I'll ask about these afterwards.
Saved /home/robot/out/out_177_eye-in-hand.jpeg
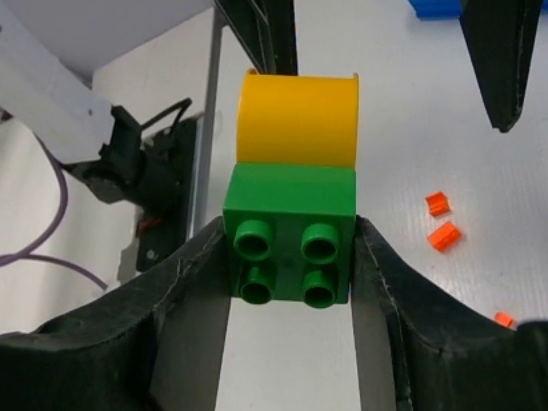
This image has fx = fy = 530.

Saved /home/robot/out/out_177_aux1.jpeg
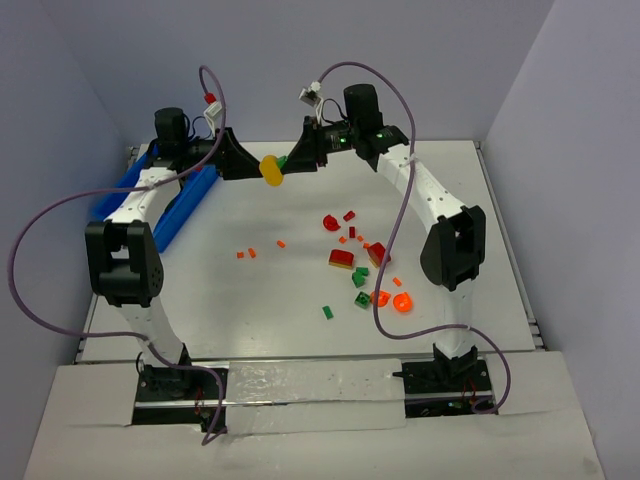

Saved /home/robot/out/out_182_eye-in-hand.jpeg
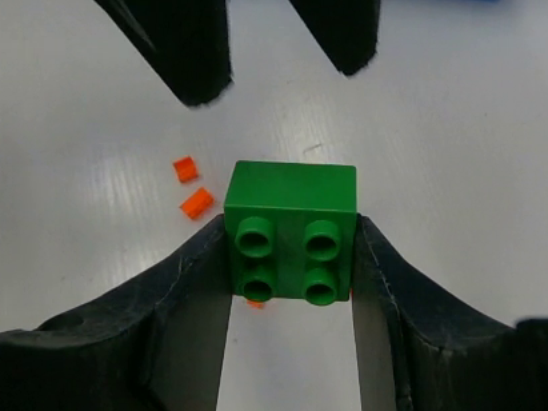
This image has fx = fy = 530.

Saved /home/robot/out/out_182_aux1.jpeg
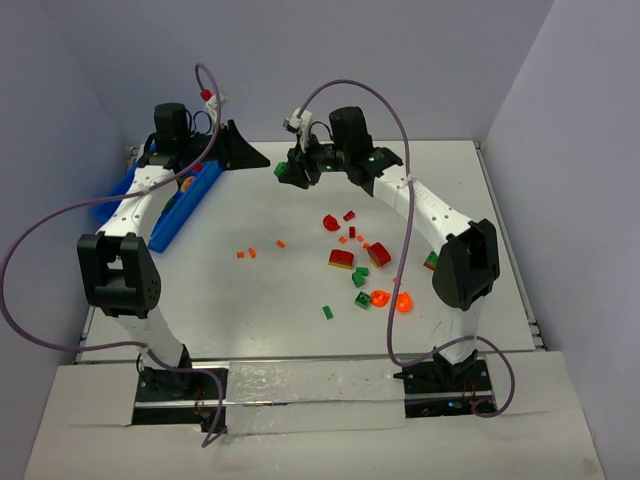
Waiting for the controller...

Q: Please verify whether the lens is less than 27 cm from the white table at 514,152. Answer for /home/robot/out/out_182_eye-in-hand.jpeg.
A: no
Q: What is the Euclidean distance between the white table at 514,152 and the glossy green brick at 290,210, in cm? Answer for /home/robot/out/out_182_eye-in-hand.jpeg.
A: Just about 34.8 cm.
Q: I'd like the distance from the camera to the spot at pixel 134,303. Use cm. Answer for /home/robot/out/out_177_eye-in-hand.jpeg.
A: Close to 8.8 cm.
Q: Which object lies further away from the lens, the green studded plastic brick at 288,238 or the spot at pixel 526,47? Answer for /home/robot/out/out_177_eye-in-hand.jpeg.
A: The more distant is the spot at pixel 526,47.
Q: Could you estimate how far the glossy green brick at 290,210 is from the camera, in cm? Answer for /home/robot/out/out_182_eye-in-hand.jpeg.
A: 12.2 cm.
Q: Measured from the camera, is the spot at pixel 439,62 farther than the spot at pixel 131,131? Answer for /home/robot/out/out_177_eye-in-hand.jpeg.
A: no
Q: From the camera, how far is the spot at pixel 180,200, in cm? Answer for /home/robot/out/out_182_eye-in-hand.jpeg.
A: 42.6 cm or so.
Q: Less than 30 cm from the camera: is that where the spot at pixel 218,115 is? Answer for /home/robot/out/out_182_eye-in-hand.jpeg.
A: no
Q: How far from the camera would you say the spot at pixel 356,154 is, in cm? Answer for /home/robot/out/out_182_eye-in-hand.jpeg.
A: 42.2 cm or so.
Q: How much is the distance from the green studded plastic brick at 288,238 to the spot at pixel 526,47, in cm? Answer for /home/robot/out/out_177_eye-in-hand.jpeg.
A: Estimated: 11.3 cm.
